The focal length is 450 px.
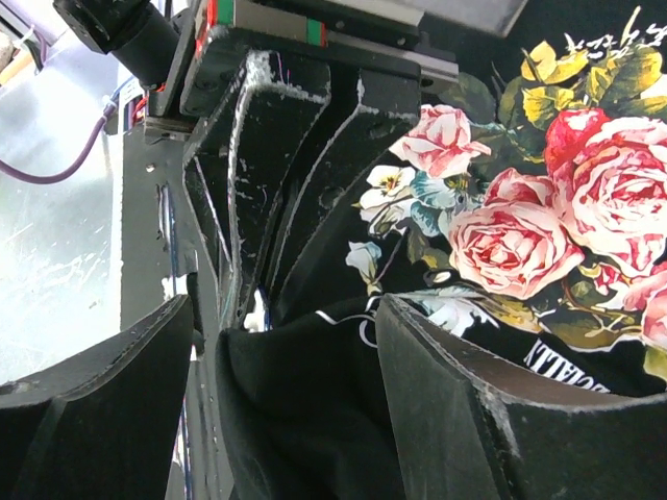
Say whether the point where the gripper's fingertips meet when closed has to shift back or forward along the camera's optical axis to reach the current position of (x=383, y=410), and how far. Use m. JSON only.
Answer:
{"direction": "forward", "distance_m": 0.027}

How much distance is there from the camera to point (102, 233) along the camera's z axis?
0.393 meters

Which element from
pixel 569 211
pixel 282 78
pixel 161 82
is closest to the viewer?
pixel 282 78

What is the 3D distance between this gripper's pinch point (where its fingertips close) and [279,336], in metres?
0.016

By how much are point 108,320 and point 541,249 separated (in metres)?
0.304

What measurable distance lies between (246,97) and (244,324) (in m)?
0.090

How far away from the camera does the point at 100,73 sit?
54.8 cm

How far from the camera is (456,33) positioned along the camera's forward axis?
1.039 feet

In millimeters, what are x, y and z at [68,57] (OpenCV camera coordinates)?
(-387, -282, 620)

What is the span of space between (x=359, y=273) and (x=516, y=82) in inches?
5.97

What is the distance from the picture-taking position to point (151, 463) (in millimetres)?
98

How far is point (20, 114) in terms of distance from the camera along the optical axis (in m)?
0.607

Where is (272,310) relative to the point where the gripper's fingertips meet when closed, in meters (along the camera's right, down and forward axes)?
(-0.006, 0.006, 0.019)

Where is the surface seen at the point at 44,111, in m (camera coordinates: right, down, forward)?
(-0.394, -0.189, 0.575)

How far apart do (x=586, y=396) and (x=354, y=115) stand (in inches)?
3.23

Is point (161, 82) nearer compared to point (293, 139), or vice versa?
point (293, 139)

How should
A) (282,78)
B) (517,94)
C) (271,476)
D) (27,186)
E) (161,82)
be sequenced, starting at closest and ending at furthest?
(282,78), (271,476), (517,94), (161,82), (27,186)

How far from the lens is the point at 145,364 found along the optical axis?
0.310 feet

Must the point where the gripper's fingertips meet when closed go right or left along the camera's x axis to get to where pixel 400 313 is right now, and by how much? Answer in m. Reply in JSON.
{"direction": "right", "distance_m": 0.034}

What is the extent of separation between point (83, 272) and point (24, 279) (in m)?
0.092

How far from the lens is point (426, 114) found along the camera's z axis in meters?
0.294

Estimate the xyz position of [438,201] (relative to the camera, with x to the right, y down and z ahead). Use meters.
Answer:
(0.060, -0.028, 0.268)

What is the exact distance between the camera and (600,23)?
279 mm

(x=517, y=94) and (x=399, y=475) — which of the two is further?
(x=517, y=94)

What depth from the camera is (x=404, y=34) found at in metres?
0.127

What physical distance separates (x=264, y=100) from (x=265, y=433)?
0.372 ft

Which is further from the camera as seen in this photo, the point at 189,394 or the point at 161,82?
the point at 161,82
